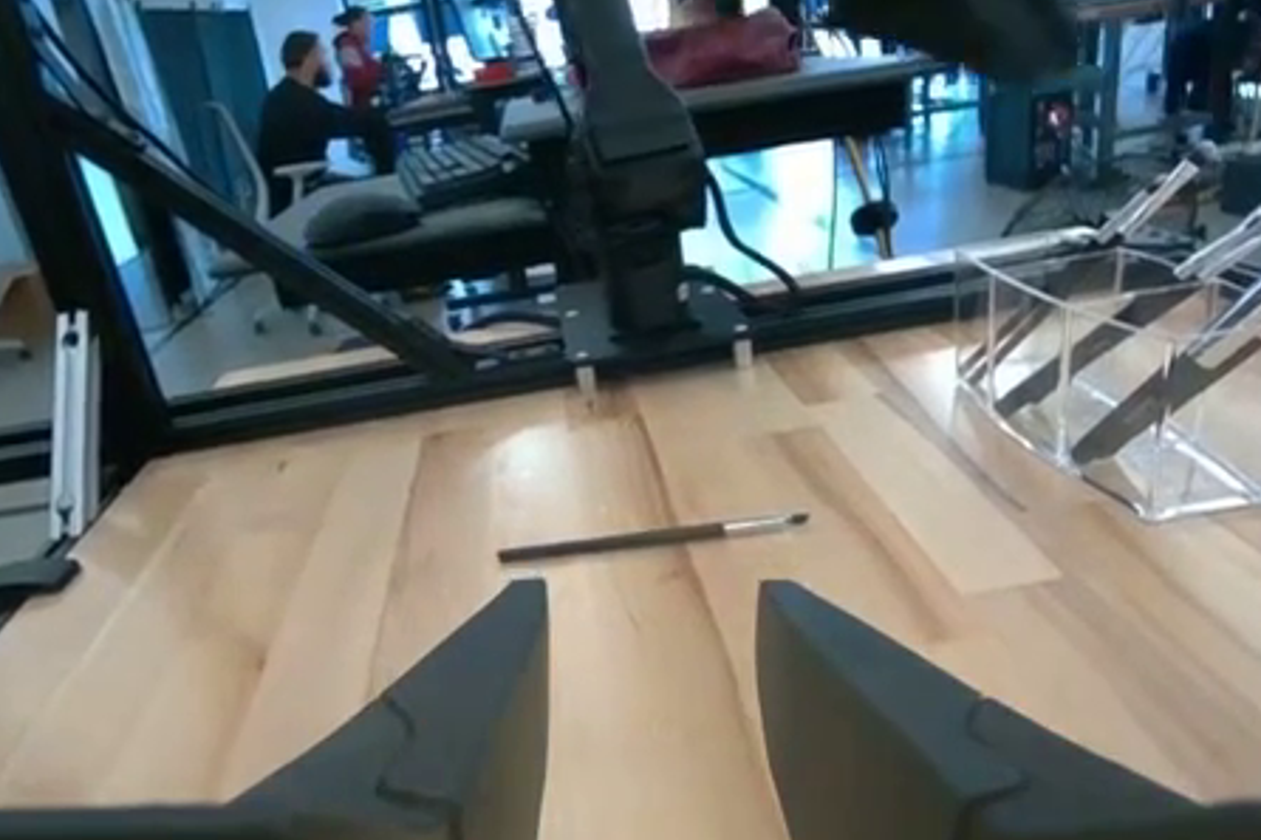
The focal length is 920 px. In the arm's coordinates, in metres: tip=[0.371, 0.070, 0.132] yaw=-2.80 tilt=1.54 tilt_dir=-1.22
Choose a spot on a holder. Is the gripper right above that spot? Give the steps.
Holder: pixel (1135, 377)
Spot straight below the gripper: below the image
Error right in the image ≈ 0.221 m
Error up in the image ≈ 0.284 m
Image right, in the arm's axes = (cos(yaw), sin(yaw)) = (cos(-2.80), sin(-2.80)) = (-0.942, -0.335)
Image up, in the arm's axes = (-sin(yaw), cos(yaw)) = (0.335, -0.942)
Move = error right * image right + error up * image up = 0.221 * (-0.942, -0.335) + 0.284 * (0.335, -0.942) = (-0.113, -0.342) m
Target = tip + move = (0.371, 0.070) + (-0.113, -0.342) = (0.258, -0.272) m
Length of the move = sqrt((-0.113)^2 + (-0.342)^2) = 0.360 m
Lined up (within 0.02 m)? 0.360 >= 0.02, so no
